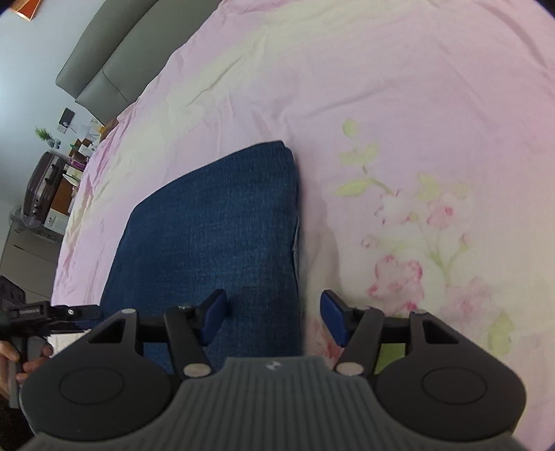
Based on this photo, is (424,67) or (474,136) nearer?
(474,136)

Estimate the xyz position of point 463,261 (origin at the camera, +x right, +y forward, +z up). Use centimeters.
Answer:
(9.8, 10.9, -1.4)

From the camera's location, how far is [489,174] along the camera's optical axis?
4.31 inches

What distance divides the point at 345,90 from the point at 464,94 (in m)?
0.106

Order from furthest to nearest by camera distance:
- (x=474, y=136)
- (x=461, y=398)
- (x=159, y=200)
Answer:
1. (x=159, y=200)
2. (x=474, y=136)
3. (x=461, y=398)

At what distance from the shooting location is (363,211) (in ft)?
0.513

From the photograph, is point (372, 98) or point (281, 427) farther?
point (372, 98)

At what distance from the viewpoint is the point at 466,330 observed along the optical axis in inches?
3.78

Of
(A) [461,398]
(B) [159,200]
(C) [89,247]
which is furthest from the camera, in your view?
(C) [89,247]

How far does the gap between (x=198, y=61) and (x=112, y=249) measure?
1.413 ft

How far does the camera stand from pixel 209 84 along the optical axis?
37.1cm

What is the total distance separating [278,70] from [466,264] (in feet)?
0.925

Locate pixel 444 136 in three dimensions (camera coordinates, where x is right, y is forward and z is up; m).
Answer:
(0.111, 0.135, 0.064)

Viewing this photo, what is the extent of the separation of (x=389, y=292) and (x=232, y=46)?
18.88 inches

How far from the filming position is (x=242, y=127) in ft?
0.874

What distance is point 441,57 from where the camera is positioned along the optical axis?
0.485 feet

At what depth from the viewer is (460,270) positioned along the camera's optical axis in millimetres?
108

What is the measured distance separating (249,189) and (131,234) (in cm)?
16.1

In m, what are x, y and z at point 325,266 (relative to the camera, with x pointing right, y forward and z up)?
(0.032, 0.162, -0.020)

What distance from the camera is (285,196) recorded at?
169 millimetres

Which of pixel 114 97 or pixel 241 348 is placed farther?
pixel 114 97

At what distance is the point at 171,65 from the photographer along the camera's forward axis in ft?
1.875

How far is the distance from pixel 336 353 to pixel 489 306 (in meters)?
0.088
